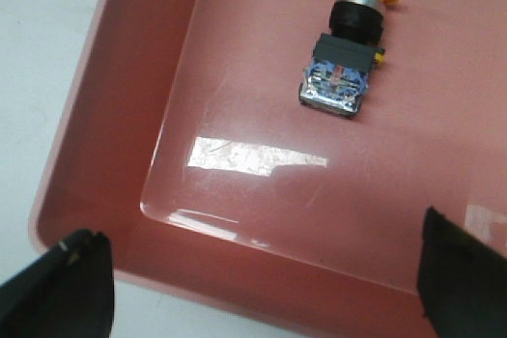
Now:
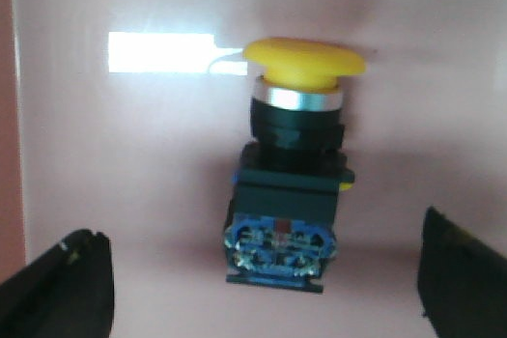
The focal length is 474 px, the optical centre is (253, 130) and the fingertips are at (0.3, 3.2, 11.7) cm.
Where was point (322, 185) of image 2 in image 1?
[366, 50]
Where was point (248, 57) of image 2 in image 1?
out of view
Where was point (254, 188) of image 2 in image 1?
[327, 45]
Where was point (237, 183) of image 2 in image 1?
[317, 42]
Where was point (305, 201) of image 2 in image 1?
[355, 57]
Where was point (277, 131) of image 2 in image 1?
[346, 16]
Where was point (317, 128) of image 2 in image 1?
[369, 17]
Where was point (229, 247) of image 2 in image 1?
[305, 79]
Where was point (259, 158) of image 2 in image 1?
[332, 32]
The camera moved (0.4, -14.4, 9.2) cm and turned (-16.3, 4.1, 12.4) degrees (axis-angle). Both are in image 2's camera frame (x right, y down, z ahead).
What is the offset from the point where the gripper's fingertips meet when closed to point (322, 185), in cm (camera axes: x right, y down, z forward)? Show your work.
In image 1: (366, 50)
Lens distortion: small
Without the rotation = (366, 50) rotated by (16.3, -4.1, -12.4) degrees = (303, -118)
Shift in y = -118 - 185 = -303 px
Pixels from centre = -118 - 130 = -248 px
Depth = (focal length · move down - pixels from centre · move ahead) / shift = (474 · (-14.4) - (-248) · 9.2) / (-303) = (-6825.6 - (-2281.6)) / (-303) = -4544 / (-303) = 15.0 cm
Right of the camera = (x - centre x) · depth / focal length = (322 - 253) · 15.0 / 474 = 2.2 cm
Down from the camera = (y - centre y) · depth / focal length = (185 - 130) · 15.0 / 474 = 1.7 cm
From the fingertips = (right, down, depth) - fingertips = (2.2, 1.7, 15.0) - (0.3, 3.2, 11.7) = (1.9, -1.5, 3.3) cm
Between the fingers? no
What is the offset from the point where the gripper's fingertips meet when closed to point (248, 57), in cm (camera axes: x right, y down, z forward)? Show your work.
In image 1: out of view, so can't triangulate
Depth by eye ≈ 14.6 cm
Right of the camera = (x - centre x) · depth / focal length = (248 - 253) · 14.6 / 474 = -0.2 cm
Down from the camera = (y - centre y) · depth / focal length = (57 - 130) · 14.6 / 474 = -2.2 cm
From the fingertips = (right, down, depth) - fingertips = (-0.2, -2.2, 14.6) - (0.3, 3.2, 11.7) = (-0.5, -5.4, 2.9) cm
Between the fingers? no
